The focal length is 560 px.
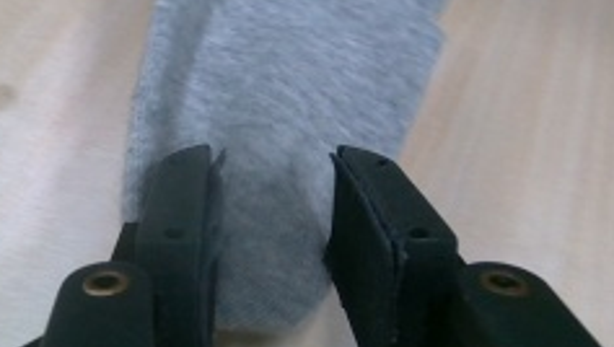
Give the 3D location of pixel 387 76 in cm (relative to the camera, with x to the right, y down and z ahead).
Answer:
(1.9, -2.3, 13.9)

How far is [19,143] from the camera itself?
0.105m

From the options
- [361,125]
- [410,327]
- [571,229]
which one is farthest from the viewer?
[571,229]

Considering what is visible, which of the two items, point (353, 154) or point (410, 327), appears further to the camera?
point (353, 154)

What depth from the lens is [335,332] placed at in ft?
0.341

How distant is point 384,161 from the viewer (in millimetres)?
93

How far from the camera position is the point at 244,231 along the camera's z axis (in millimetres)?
95

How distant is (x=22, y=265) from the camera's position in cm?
9.7

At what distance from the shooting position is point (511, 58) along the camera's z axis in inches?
6.37

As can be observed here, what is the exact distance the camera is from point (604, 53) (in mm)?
176

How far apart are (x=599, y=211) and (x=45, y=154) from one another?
0.131 meters

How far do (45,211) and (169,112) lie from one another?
31 millimetres

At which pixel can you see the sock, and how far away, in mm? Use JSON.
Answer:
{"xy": [307, 42], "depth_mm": 123}

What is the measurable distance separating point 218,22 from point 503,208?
7.9cm

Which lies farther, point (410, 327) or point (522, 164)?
point (522, 164)

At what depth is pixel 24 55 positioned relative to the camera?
113mm

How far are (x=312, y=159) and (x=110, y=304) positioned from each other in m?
0.053

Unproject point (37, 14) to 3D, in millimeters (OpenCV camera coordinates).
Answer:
(-60, -36, 117)
